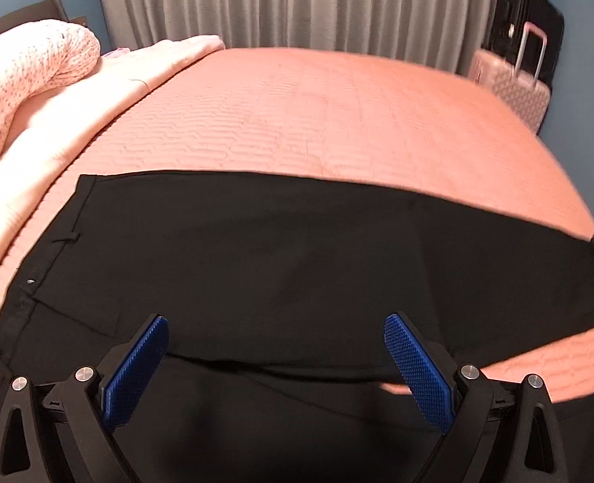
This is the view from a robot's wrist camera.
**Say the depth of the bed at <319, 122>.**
Approx. 0.446 m.

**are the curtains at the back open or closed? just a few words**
closed

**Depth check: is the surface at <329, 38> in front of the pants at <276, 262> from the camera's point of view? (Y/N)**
N.

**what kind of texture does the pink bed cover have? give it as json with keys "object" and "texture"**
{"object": "pink bed cover", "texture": "quilted"}

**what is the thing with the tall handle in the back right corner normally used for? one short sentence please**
it's a suitcase, used for carrying clothes and other things when traveling.

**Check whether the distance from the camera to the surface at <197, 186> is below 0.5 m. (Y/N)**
Y.

